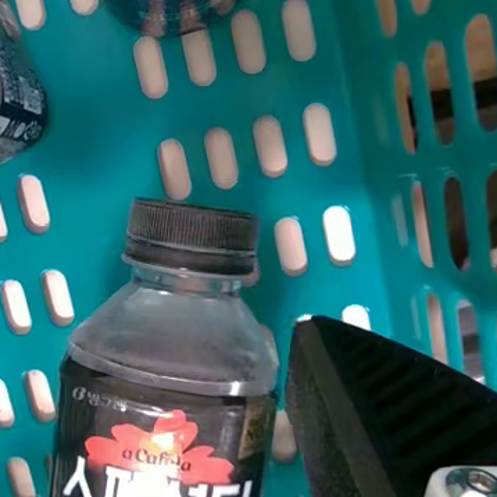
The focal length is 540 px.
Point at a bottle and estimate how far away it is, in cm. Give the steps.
Position in the image: (158, 493)
Opposite edges: (59, 408), (272, 428)
Apparent size = √((272 − 59)² + (428 − 408)²) = 214 px
Physical size ≈ 6.0 cm
Depth = focal length × physical size ÷ apparent size = 540 × 6.0 ÷ 214 = 15.1 cm
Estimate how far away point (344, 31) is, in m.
0.183
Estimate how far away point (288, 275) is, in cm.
20.3
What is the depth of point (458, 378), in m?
0.095
